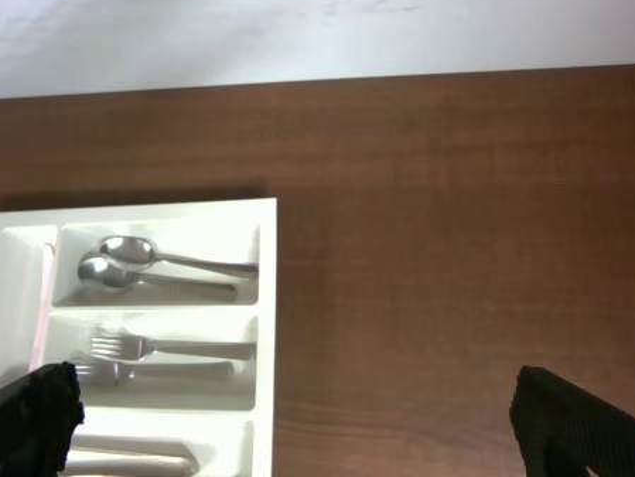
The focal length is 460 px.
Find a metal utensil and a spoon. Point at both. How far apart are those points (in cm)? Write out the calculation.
Metal utensil: pixel (132, 252), depth: about 54.2 cm
Spoon: pixel (101, 276), depth: about 53.2 cm
Gap across the image: about 4.3 cm
Depth gap = 54.2 - 53.2 = 1.0 cm
Total distance = sqrt(gap across the image^2 + depth gap^2) = sqrt(4.3^2 + 1.0^2) = 4.4 cm
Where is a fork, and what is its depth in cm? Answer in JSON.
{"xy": [129, 348], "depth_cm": 52.0}
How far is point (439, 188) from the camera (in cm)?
52.5
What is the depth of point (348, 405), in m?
0.47
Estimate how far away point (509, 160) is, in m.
0.52
